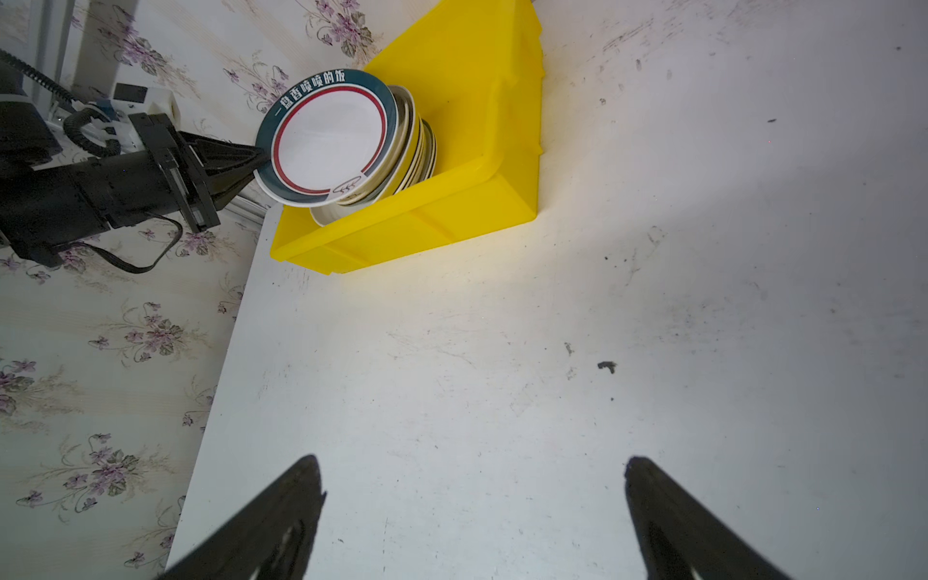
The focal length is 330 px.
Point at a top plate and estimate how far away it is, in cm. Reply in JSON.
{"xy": [326, 131], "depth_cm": 38.3}
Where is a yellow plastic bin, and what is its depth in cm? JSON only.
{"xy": [465, 59], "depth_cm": 39.6}
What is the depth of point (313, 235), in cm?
36.3
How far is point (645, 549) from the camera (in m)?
0.084
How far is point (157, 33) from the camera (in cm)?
53.7
